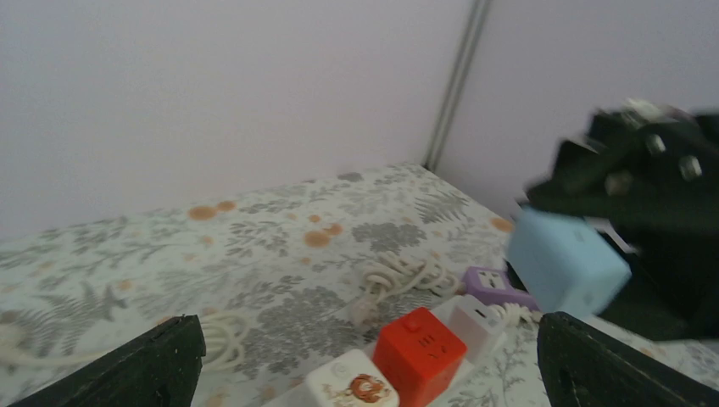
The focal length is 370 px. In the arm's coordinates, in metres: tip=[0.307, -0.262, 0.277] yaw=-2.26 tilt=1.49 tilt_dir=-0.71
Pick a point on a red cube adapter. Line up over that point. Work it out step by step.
Red cube adapter: pixel (420, 351)
Going straight down, the gripper lands: below the image
Offset right in the image ≈ 0.082 m
Offset up in the image ≈ 0.144 m
Image right, in the arm's axes = (cos(yaw), sin(yaw)) = (cos(-2.26), sin(-2.26)) = (-0.636, -0.772)
Image up, in the arm's axes = (-sin(yaw), cos(yaw)) = (0.772, -0.636)
Move = offset right * image right + offset up * image up = 0.082 * (-0.636, -0.772) + 0.144 * (0.772, -0.636) = (0.059, -0.155) m
New position = tip + move = (0.307, -0.262) + (0.059, -0.155) = (0.366, -0.417) m
Distance to move = sqrt(0.059^2 + (-0.155)^2) = 0.166 m
Lined up to begin with (within 0.02 m)? 0.166 >= 0.02, so no
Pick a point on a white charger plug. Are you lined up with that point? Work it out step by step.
White charger plug: pixel (477, 326)
Going straight down, the gripper lands: below the image
Offset right in the image ≈ 0.149 m
Offset up in the image ≈ 0.192 m
Image right, in the arm's axes = (cos(yaw), sin(yaw)) = (cos(-2.26), sin(-2.26)) = (-0.636, -0.772)
Image up, in the arm's axes = (-sin(yaw), cos(yaw)) = (0.772, -0.636)
Move = offset right * image right + offset up * image up = 0.149 * (-0.636, -0.772) + 0.192 * (0.772, -0.636) = (0.053, -0.237) m
New position = tip + move = (0.307, -0.262) + (0.053, -0.237) = (0.360, -0.499) m
Distance to move = sqrt(0.053^2 + (-0.237)^2) = 0.243 m
Lined up (within 0.02 m)? 0.243 >= 0.02, so no
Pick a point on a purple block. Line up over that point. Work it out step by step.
Purple block: pixel (490, 287)
Going straight down, the gripper lands: below the image
Offset right in the image ≈ 0.214 m
Offset up in the image ≈ 0.306 m
Image right, in the arm's axes = (cos(yaw), sin(yaw)) = (cos(-2.26), sin(-2.26)) = (-0.636, -0.772)
Image up, in the arm's axes = (-sin(yaw), cos(yaw)) = (0.772, -0.636)
Move = offset right * image right + offset up * image up = 0.214 * (-0.636, -0.772) + 0.306 * (0.772, -0.636) = (0.100, -0.360) m
New position = tip + move = (0.307, -0.262) + (0.100, -0.360) = (0.407, -0.622) m
Distance to move = sqrt(0.100^2 + (-0.360)^2) = 0.374 m
Lined up to begin with (within 0.02 m)? 0.374 >= 0.02, so no
